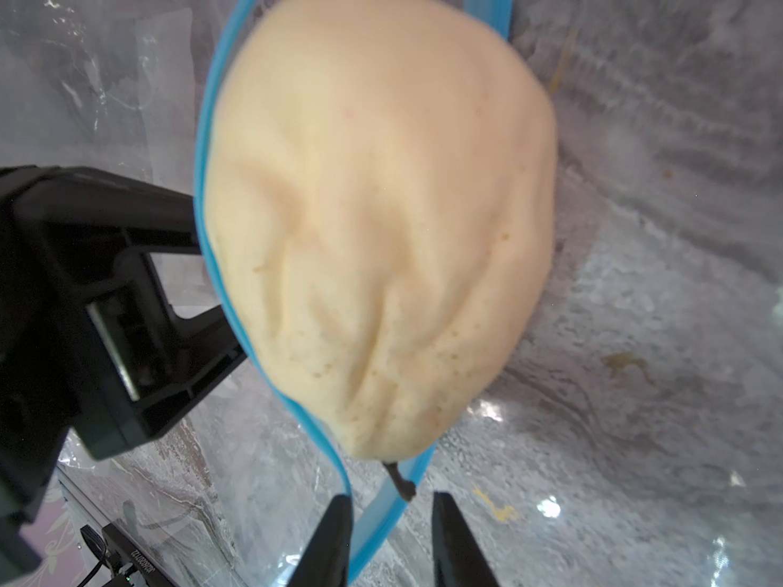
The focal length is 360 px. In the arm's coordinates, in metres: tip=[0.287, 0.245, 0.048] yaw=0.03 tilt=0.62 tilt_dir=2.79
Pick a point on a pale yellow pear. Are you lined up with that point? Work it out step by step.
Pale yellow pear: at (375, 247)
Spot straight below the gripper: (450, 442)
Error right in the picture ≈ 0.011 m (as if seen from straight overhead; perspective puts the point's pixel left of the landing spot)
Error up in the picture ≈ 0.068 m
Picture right, in the arm's axes = (cos(yaw), sin(yaw)) = (cos(0.03), sin(0.03)) = (1.000, 0.030)
Picture up, in the arm's axes = (-sin(yaw), cos(yaw)) = (-0.030, 1.000)
Move = error right · picture right + error up · picture up = 0.011 · (1.000, 0.030) + 0.068 · (-0.030, 1.000) = (0.009, 0.068) m
Goal = tip + move = (0.287, 0.245) + (0.009, 0.068) = (0.296, 0.313) m
Length of the move = √(0.009² + 0.068²) = 0.069 m
Lined up (within 0.02 m)? 0.069 ≥ 0.02, so no
